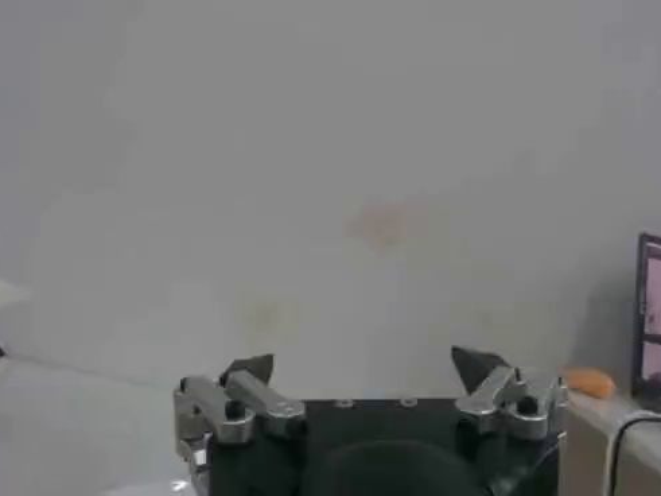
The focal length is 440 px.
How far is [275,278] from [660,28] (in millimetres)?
736

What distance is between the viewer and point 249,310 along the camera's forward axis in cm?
68.1

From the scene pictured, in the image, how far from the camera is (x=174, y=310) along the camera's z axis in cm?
67.3

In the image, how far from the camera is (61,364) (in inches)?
26.16

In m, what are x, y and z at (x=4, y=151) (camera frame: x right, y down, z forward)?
(-0.479, -0.141, 0.657)

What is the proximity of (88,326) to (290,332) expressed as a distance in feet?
0.994

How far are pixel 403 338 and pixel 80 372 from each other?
493 mm

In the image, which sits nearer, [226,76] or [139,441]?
[139,441]

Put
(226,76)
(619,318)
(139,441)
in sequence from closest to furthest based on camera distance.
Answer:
(139,441) → (226,76) → (619,318)

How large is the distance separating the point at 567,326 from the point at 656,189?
0.275 m

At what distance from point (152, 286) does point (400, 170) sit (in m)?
0.417

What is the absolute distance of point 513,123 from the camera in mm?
686

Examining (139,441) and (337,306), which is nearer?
(139,441)

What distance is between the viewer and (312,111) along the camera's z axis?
0.665 meters

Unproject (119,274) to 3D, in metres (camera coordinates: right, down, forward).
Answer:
(-0.316, 0.040, 0.666)

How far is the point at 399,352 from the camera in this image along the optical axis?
2.308 ft

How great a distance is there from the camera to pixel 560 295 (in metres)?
0.718

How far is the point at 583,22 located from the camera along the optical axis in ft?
2.225

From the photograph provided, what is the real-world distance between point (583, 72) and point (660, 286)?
14.00 inches

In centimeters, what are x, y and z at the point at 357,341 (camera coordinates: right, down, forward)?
(4.3, 14.9, 69.7)

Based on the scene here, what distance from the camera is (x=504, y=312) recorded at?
71.2 centimetres

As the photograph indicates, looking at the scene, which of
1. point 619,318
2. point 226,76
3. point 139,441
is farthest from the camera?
point 619,318
